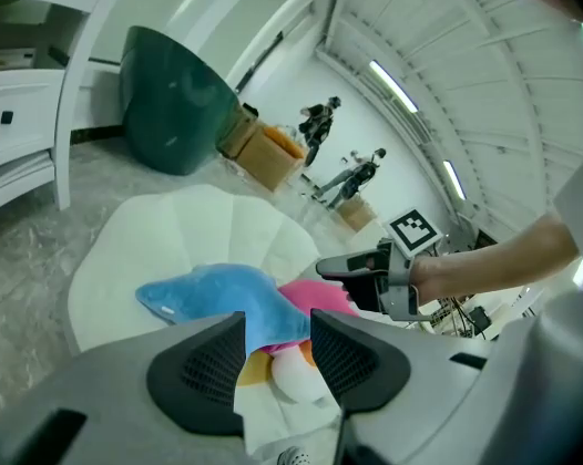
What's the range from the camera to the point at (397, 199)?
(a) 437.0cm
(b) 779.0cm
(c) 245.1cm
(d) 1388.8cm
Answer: (a)
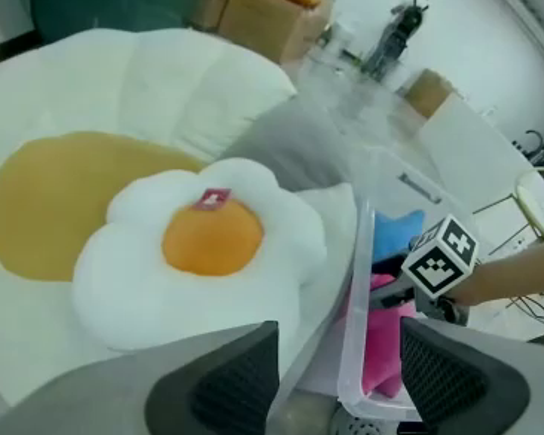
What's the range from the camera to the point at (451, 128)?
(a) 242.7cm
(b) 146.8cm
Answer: (b)
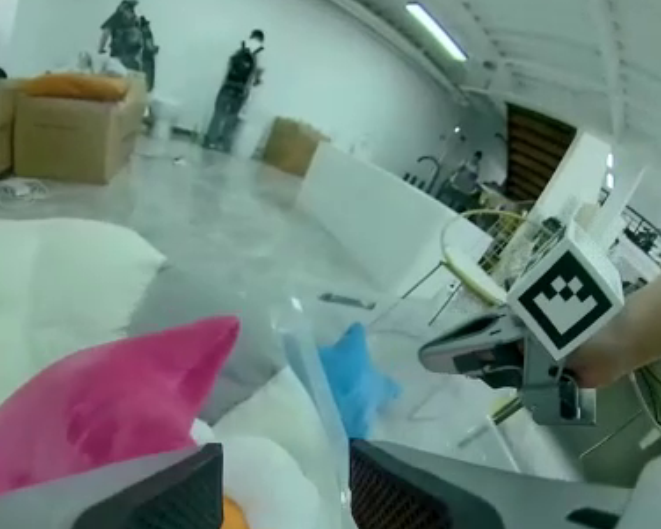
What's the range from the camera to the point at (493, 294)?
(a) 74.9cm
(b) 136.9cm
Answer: (a)
